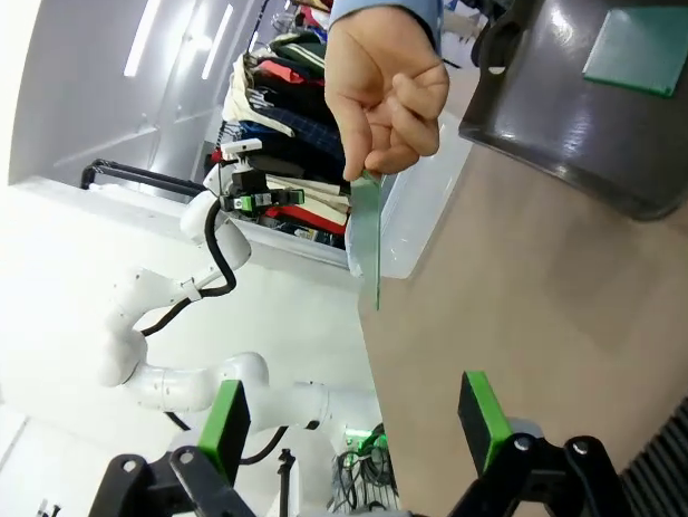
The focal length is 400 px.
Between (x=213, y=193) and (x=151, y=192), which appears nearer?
(x=213, y=193)

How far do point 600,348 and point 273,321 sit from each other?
1.865m

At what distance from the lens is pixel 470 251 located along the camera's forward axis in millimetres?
535

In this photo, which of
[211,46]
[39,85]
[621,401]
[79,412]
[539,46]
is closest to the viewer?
[621,401]

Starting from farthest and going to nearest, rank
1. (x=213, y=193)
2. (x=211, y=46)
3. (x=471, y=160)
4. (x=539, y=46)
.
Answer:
(x=211, y=46), (x=213, y=193), (x=471, y=160), (x=539, y=46)

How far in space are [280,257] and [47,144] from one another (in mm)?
1611

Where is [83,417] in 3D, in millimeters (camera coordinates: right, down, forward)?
(-1850, 1104, 2262)

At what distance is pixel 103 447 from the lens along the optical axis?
2.411 m

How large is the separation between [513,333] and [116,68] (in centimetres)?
313.9

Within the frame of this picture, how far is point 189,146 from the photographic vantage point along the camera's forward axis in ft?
17.092

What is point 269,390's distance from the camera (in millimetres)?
878

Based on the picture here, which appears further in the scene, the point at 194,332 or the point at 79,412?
the point at 79,412

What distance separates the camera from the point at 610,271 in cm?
28.7

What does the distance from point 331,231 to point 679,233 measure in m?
1.952

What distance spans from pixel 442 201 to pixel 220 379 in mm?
637

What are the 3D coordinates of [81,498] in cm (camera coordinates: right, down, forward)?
(-184.4, 166.1, 201.5)

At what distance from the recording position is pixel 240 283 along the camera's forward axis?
194.4 centimetres

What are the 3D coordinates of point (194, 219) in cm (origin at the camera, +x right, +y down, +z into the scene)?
(-31.0, -8.2, 79.5)

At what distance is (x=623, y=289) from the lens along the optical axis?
268 mm

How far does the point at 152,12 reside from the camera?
2523 mm

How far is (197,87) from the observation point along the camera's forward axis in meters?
4.750

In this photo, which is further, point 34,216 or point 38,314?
point 38,314

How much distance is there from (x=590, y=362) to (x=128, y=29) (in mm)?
3247
